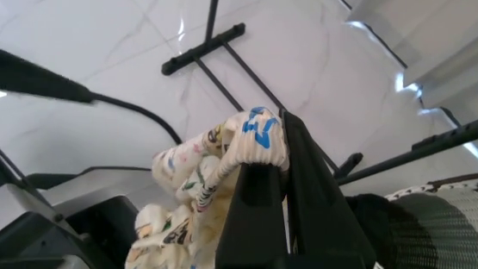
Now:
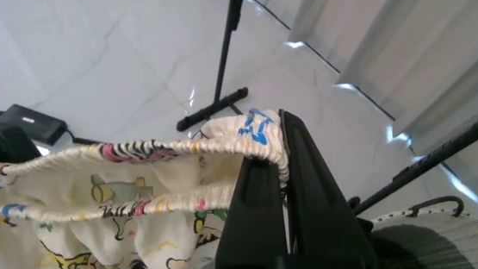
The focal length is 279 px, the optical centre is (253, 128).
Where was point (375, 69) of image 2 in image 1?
[393, 6]
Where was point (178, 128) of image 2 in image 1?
[164, 72]
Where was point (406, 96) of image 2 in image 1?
[424, 42]
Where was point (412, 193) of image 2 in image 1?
hidden
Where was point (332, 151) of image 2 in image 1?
[336, 101]
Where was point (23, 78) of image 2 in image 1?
out of view
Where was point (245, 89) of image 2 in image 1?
[242, 25]
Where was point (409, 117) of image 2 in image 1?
[425, 67]
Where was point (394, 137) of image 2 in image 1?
[404, 87]
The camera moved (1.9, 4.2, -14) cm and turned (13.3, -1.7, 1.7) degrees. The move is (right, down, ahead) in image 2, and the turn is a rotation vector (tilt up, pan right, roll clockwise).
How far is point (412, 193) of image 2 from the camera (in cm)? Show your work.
In image 1: hidden, so can't triangulate
Depth ≈ 129.0 cm
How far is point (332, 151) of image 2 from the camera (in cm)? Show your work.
In image 1: (336, 101)
Lens distortion: small
With the camera's turn undone = (336, 101) rotated by (-13.3, 1.7, -1.7) degrees = (346, 164)
Shift in x = 346 - 332 = 14 px
Pixels from centre = 346 - 253 = 93 px
Depth = (focal length · move right - pixels from centre · move ahead) / shift = (279 · 1.9 - 93 · (-14)) / 14 = (530.1 - (-1302)) / 14 = 1832.1 / 14 = 130.9 cm
